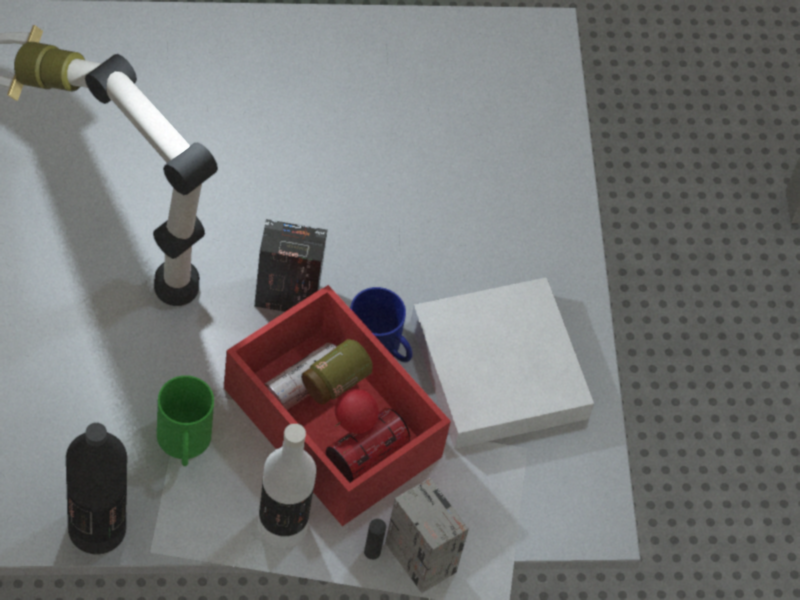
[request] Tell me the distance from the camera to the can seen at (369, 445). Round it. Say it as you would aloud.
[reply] thirteen feet
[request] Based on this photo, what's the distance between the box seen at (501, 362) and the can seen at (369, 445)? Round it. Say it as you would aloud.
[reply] one foot
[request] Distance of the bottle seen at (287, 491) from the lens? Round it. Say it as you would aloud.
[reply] twelve feet
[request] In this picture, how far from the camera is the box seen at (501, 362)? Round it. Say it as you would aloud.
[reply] thirteen feet
